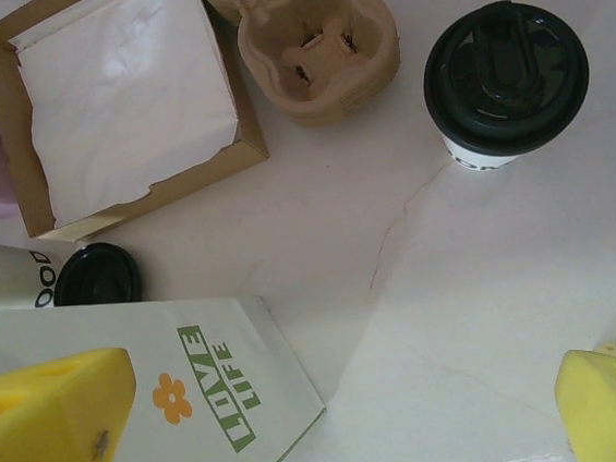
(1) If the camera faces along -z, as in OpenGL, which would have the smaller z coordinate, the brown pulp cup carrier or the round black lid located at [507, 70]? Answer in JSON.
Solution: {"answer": "the brown pulp cup carrier"}
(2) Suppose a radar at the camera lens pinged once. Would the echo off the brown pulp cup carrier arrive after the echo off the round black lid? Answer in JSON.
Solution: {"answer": "yes"}
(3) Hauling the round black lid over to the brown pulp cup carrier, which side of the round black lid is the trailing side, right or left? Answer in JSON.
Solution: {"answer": "right"}
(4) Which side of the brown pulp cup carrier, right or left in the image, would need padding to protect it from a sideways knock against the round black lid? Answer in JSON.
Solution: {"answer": "right"}
